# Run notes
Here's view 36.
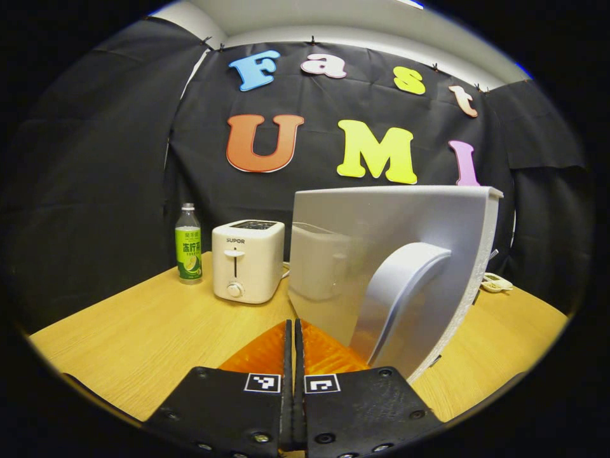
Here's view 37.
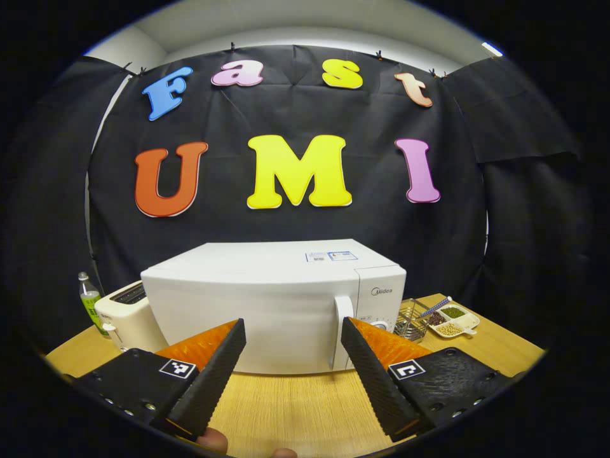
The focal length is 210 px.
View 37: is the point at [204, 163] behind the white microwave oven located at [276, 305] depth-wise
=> yes
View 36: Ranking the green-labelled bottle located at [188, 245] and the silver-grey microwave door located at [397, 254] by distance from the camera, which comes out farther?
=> the green-labelled bottle
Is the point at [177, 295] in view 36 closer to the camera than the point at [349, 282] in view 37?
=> no
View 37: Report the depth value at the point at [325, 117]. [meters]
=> 0.665 meters
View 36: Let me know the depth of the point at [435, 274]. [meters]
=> 0.093 meters
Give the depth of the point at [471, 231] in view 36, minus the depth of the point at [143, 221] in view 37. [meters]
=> -0.507 meters
